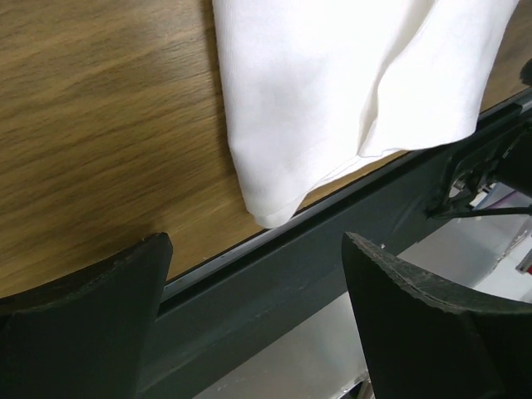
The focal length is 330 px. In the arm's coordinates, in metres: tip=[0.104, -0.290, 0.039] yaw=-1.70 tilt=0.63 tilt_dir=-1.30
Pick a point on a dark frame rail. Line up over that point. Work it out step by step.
Dark frame rail: at (332, 241)
Going straight down, the gripper lands at: (224, 206)
Offset right in the picture ≈ 0.089 m
Offset up in the picture ≈ -0.076 m
Picture right, in the arm's axes = (cos(yaw), sin(yaw)) = (cos(-1.70), sin(-1.70)) = (-0.129, -0.992)
Picture up, in the arm's axes = (-sin(yaw), cos(yaw)) = (0.992, -0.129)
Move = offset right * picture right + offset up * picture up = 0.089 * (-0.129, -0.992) + (-0.076) * (0.992, -0.129) = (-0.087, -0.078) m
Target = tip + move = (0.104, -0.290) + (-0.087, -0.078) = (0.017, -0.368) m
Length of the move = sqrt((-0.087)^2 + (-0.078)^2) = 0.117 m
Lined up already (within 0.02 m)? 0.117 >= 0.02, so no
